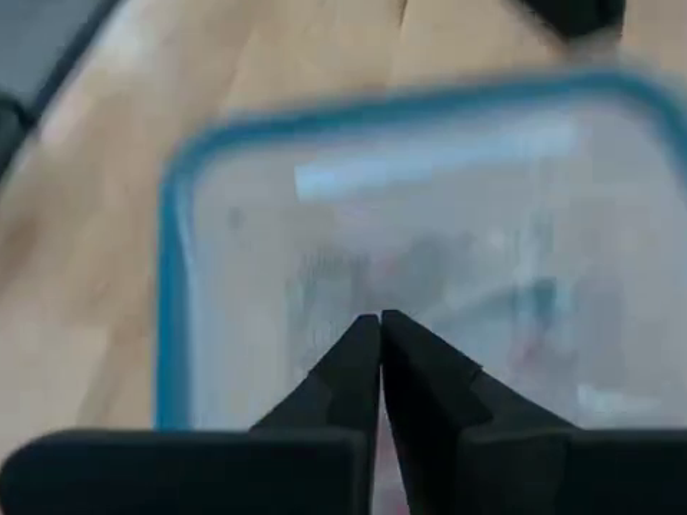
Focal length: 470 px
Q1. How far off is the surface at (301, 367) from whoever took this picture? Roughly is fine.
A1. About 0.19 m

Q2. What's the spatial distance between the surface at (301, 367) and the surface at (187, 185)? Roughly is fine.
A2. About 0.11 m

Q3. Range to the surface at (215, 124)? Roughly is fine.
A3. About 0.25 m

